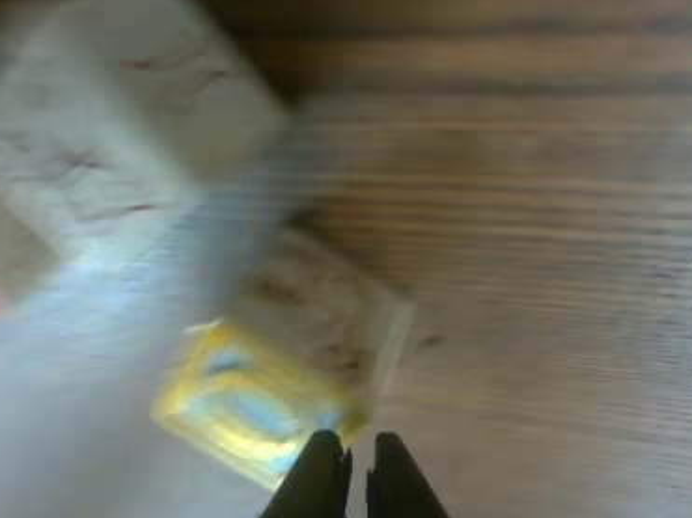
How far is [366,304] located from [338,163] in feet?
0.087

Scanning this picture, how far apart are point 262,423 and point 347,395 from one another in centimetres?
1.4

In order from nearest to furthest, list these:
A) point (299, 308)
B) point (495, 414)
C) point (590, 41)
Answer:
point (590, 41) < point (299, 308) < point (495, 414)

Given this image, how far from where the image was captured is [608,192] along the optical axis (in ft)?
0.306

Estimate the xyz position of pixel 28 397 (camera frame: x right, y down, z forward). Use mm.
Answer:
(-93, 41, 179)

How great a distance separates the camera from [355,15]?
9.0cm

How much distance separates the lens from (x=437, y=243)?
10.8 cm

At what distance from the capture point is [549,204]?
0.320 feet

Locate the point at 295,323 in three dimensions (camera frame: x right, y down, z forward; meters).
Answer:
(-0.008, 0.011, 0.102)

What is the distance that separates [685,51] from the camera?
80 millimetres

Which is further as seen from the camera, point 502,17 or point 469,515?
point 469,515

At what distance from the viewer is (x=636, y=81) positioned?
0.274 feet

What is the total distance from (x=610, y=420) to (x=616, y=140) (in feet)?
0.192

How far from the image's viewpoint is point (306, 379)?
9.7 centimetres

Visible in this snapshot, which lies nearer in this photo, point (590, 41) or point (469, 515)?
point (590, 41)

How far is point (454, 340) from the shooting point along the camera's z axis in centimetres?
11.9

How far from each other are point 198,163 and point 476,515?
11.0 cm

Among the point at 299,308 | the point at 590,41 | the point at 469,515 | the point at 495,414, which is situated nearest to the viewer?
the point at 590,41

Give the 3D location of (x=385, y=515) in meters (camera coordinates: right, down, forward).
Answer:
(0.004, 0.029, 0.068)

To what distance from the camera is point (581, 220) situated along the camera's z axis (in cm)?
9.7

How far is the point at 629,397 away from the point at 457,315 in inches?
1.41

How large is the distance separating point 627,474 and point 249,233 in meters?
0.092

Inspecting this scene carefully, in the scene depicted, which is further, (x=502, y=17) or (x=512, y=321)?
(x=512, y=321)
